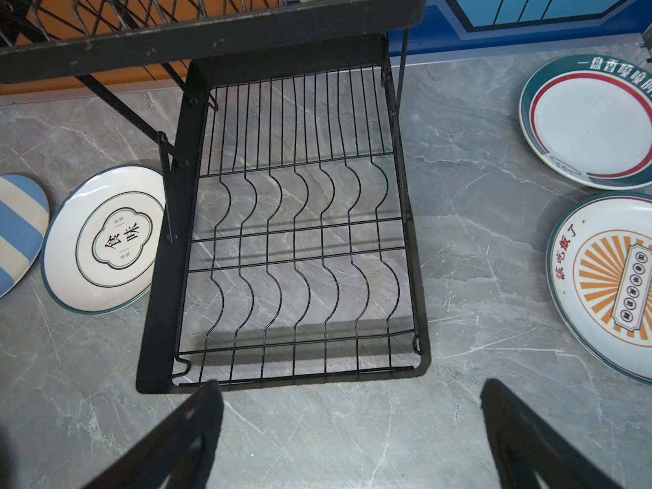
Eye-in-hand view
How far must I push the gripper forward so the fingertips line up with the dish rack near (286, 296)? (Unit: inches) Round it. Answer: 9 inches
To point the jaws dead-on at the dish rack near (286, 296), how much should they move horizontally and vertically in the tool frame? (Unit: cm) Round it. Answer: 9 centimeters left, then 13 centimeters down
